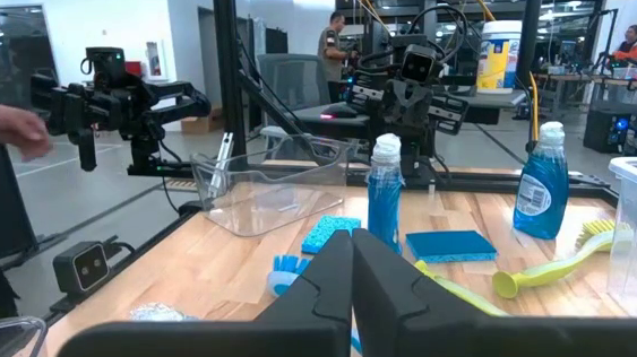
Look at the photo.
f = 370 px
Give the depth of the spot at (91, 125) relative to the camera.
2.3 feet
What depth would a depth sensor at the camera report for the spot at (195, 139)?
16.2 feet
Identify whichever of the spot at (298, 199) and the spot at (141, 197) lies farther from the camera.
The spot at (141, 197)
